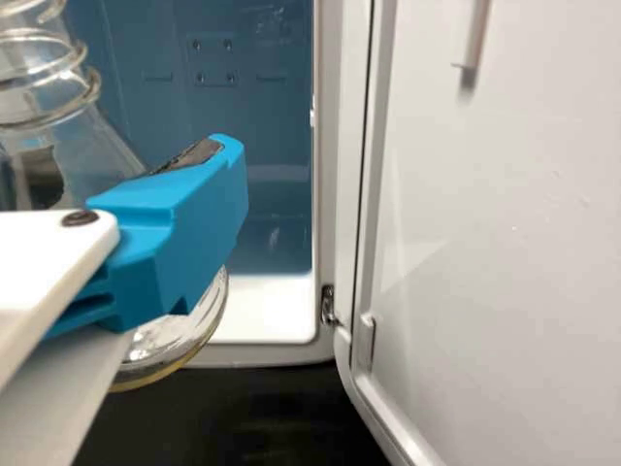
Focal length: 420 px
in the picture how much farther away point (327, 352) is than point (589, 241) Point (327, 352) is farther by 20.0 centimetres.
Which is nearer to us in this shot, point (433, 39) or point (512, 59)? Point (512, 59) sits closer.
Pick the farther one: point (607, 217) or point (511, 370). Point (511, 370) is further away.
I want to know how far point (588, 116) is from the camera. That's 11.4 centimetres.
Estimate the distance that separates point (588, 116) and point (511, 370). The distance is about 9.2 centimetres.
